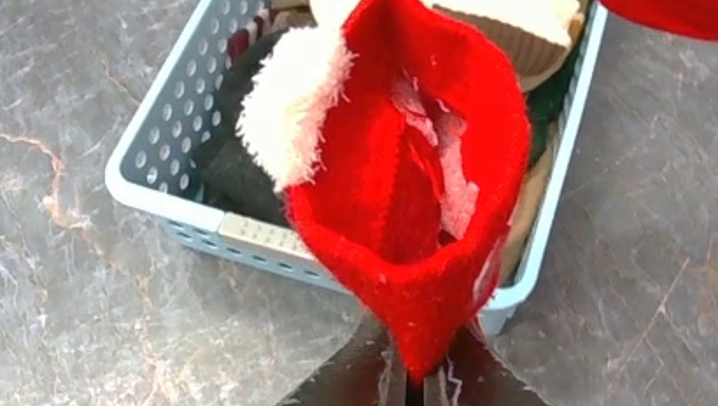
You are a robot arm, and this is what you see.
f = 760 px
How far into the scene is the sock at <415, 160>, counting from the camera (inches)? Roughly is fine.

5

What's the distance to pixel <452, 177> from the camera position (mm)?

122

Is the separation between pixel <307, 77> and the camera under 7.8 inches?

Yes.

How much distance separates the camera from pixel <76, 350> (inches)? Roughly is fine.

17

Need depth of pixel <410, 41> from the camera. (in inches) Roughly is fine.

5

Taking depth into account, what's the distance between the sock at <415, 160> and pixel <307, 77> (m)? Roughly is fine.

0.02

